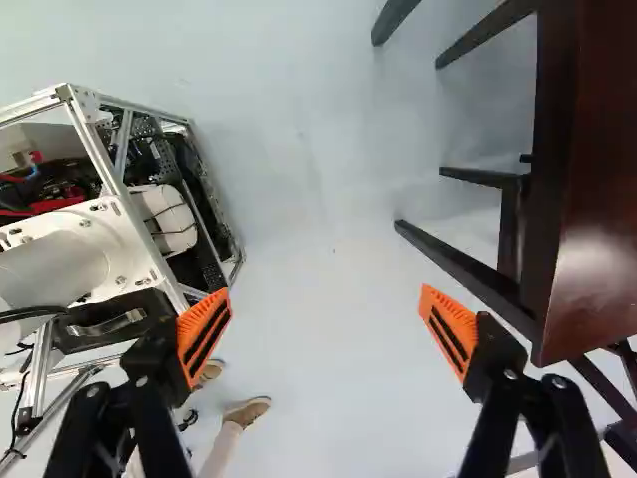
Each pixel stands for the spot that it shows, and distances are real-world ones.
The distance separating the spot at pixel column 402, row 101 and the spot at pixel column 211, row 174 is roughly 76.9 cm.
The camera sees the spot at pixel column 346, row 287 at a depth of 113.2 cm.
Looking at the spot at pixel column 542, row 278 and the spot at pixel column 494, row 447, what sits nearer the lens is the spot at pixel column 494, row 447.
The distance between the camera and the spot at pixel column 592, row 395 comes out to 150.3 cm.
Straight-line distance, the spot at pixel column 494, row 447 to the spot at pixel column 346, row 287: 107.1 cm.
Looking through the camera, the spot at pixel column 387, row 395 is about 137.6 cm away.
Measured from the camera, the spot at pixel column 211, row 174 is 95.2 cm away.
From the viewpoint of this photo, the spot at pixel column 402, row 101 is 88.4 cm away.
